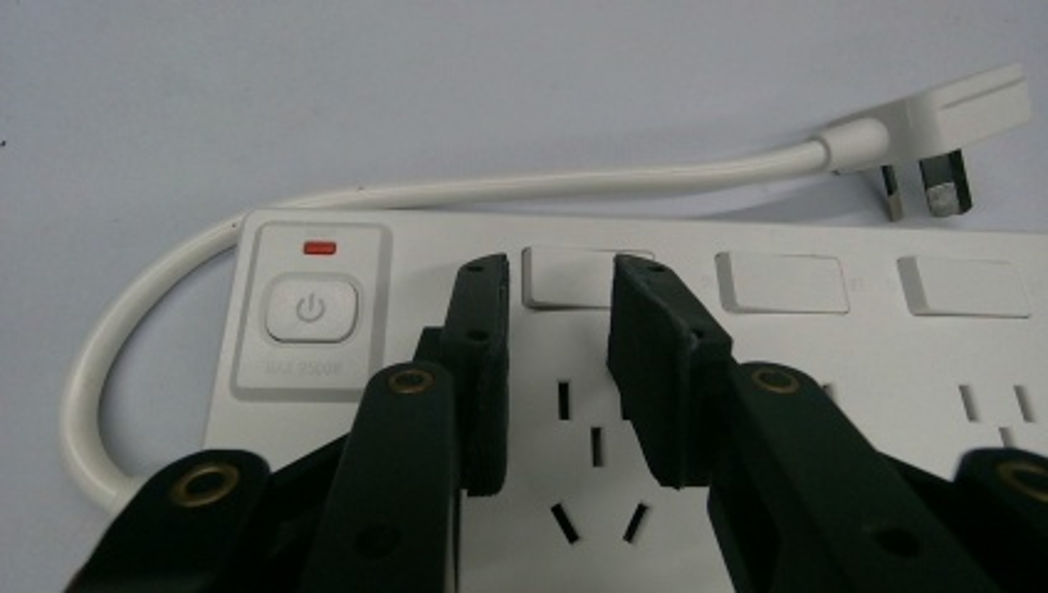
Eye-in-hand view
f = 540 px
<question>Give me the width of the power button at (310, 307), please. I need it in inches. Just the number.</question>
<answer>0.7</answer>
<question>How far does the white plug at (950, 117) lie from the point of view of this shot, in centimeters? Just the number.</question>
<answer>13.0</answer>
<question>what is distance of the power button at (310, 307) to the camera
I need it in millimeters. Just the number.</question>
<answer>109</answer>
